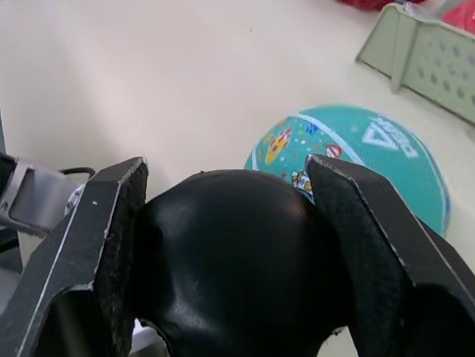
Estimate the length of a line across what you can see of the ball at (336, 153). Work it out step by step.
Real size ≈ 14.1 cm
Edges: (265, 135), (444, 182)
Size in pixels = √((444 - 265)² + (182 - 135)²) = 185 px
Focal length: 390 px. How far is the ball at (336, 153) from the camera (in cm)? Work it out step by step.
Depth = focal length × real size / size in pixels = 390 × 14.1 / 185 = 29.7 cm
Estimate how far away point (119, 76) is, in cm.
58.0
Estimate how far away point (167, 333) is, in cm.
6.9
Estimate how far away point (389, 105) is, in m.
0.53
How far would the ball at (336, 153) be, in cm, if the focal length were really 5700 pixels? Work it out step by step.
Depth = focal length × real size / size in pixels = 5700 × 14.1 / 185 = 434.4 cm
